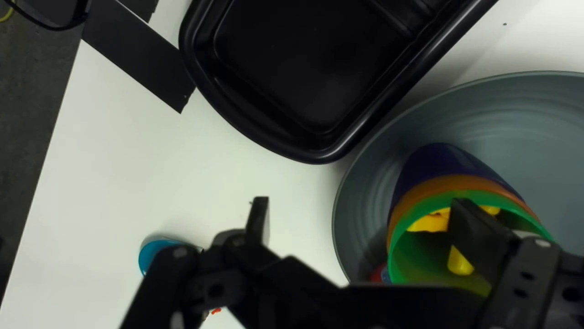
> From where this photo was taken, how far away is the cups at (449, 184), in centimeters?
Somewhere near 18.6 centimeters.
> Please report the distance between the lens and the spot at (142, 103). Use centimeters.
I'd estimate 31.1 centimeters.
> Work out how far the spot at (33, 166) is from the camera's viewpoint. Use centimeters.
Somewhere near 163.9 centimeters.
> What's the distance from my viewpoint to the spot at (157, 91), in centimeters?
I'd estimate 30.1 centimeters.
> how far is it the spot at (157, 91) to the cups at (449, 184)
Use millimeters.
Approximately 251 millimeters.
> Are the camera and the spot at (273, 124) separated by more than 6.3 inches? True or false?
true
